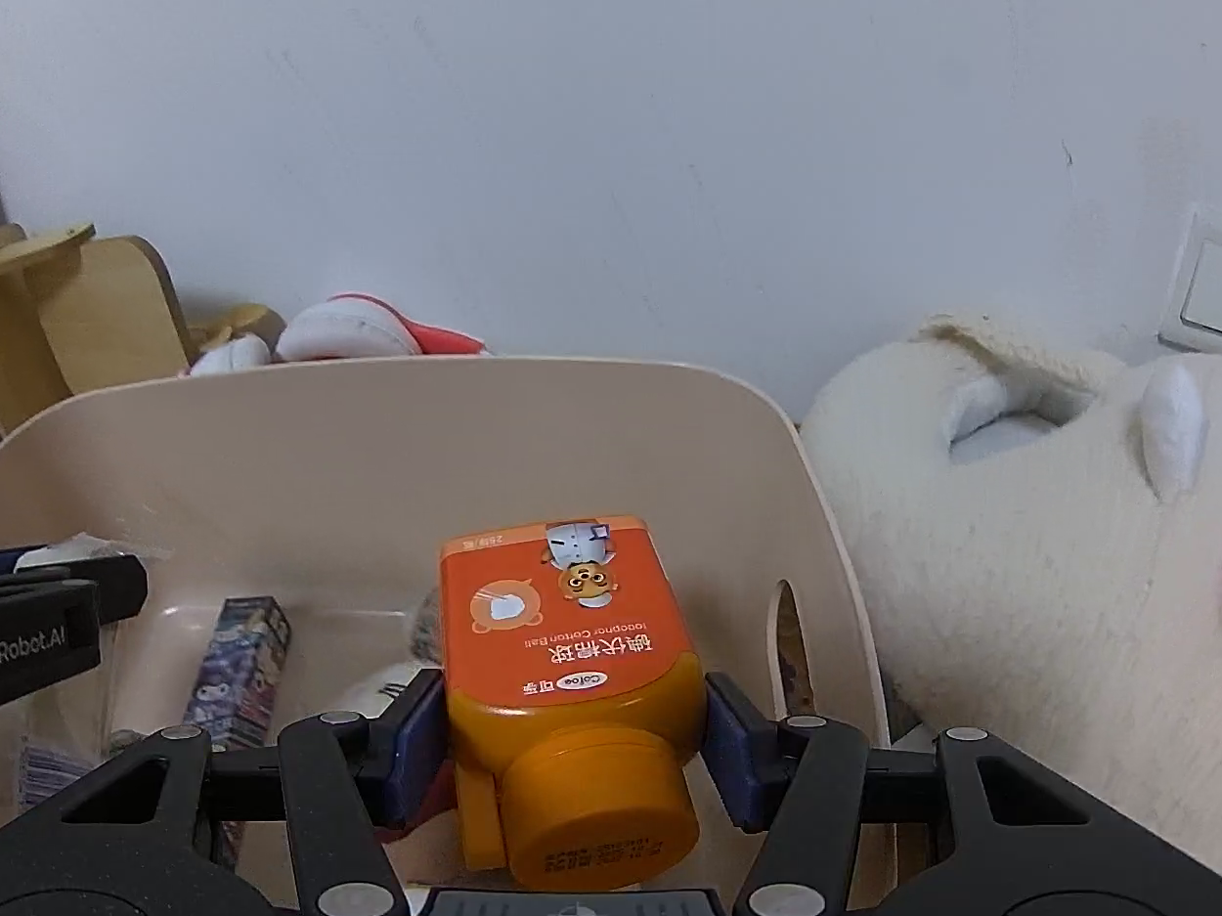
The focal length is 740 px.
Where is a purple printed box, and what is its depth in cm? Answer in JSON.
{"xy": [244, 658], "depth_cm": 26.3}
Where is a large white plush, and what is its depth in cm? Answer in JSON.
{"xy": [1129, 592], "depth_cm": 15.5}
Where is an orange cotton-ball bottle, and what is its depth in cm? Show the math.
Pixel: (570, 663)
Edges: (450, 719), (703, 693)
Span in pixels = sqrt((703 - 450)^2 + (719 - 693)^2) = 254 px
Real span ≈ 4.4 cm
Depth = focal length * real span / span in pixels = 740 * 4.4 / 254 = 12.8 cm
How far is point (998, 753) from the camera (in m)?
0.082
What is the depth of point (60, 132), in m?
0.348
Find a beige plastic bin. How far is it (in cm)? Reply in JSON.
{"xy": [310, 486], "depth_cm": 27.4}
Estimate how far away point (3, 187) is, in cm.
37.7
